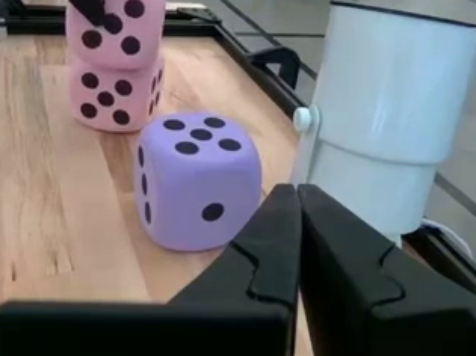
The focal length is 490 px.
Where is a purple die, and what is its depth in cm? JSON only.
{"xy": [197, 156], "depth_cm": 34.2}
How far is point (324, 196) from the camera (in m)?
0.098
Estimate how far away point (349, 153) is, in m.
0.333
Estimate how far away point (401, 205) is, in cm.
34.1
